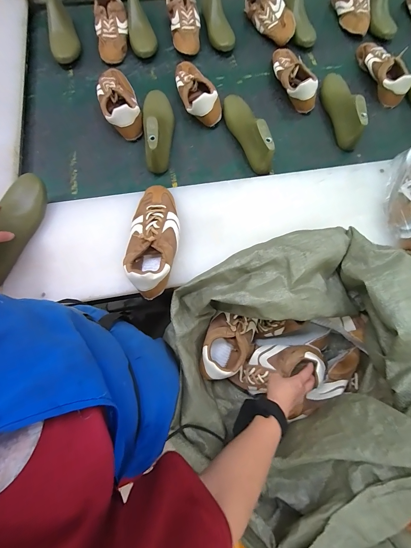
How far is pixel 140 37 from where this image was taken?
2.377ft

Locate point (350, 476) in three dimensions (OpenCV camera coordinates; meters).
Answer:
(0.227, 0.318, 0.411)

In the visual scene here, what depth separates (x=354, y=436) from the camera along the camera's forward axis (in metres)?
0.377

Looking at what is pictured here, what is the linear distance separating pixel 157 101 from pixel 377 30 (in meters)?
0.874

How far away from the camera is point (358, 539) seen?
1.267 feet

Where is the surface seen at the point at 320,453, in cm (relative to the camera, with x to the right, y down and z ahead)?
(17.5, 27.3, 39.6)

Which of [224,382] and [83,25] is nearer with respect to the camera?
[224,382]

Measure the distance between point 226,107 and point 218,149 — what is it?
0.116 metres

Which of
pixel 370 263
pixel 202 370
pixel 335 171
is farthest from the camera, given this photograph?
pixel 335 171

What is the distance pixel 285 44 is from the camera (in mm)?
798

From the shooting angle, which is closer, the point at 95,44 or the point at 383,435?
the point at 383,435

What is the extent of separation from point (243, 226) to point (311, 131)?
0.413 m

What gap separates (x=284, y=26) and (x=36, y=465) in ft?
3.876

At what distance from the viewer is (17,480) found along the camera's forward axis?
0.143 meters

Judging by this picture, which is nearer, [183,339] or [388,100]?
[183,339]

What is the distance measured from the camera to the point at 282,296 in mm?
448

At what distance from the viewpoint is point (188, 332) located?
509 millimetres

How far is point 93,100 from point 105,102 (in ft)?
0.313

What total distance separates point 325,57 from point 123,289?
107.3 centimetres

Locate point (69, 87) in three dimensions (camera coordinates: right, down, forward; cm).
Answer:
(-41.6, -57.1, 71.1)

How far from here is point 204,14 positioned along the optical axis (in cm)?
80.2

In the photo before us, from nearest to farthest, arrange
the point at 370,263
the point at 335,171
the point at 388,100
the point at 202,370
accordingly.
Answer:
the point at 370,263 → the point at 202,370 → the point at 335,171 → the point at 388,100

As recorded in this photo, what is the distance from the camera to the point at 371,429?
365mm
